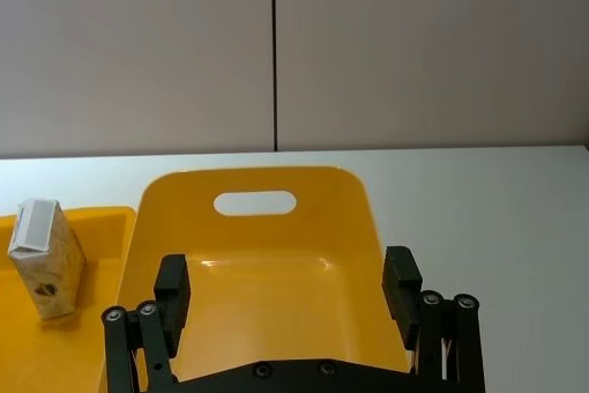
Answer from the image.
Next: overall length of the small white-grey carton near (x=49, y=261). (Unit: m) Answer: 0.117
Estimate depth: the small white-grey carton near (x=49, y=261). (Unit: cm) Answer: 40.9
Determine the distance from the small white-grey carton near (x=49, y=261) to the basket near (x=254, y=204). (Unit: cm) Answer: 25.3
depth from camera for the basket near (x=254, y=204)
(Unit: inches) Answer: 22.7
